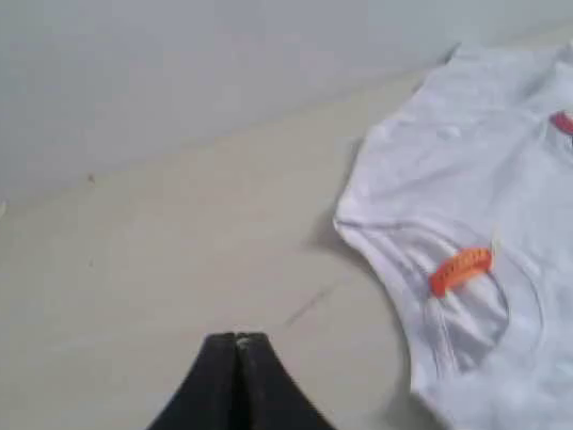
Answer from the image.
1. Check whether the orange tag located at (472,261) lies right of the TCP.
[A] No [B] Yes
B
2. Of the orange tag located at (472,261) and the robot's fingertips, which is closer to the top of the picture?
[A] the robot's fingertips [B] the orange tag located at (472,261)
B
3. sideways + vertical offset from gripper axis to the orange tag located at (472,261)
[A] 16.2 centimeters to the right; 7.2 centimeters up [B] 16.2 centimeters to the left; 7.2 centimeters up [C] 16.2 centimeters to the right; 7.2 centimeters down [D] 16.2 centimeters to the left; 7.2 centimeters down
C
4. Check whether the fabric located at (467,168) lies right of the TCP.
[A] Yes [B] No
A
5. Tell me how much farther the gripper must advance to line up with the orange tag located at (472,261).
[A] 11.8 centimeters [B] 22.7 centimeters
B
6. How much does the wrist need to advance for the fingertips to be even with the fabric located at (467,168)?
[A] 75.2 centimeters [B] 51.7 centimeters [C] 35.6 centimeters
C
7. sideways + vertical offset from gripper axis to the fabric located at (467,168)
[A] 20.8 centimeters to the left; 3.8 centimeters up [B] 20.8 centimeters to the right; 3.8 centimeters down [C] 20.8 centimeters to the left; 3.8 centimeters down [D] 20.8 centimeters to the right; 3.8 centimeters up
B
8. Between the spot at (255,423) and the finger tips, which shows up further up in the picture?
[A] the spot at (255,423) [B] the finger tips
B
